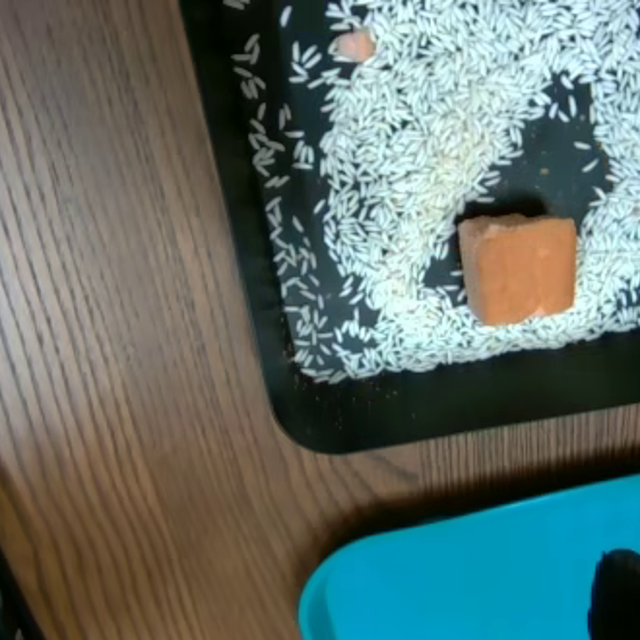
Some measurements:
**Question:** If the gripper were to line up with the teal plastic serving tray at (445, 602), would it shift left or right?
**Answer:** right

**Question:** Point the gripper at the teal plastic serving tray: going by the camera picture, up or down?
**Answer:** down

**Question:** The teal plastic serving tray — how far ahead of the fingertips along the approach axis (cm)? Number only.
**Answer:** 16.2

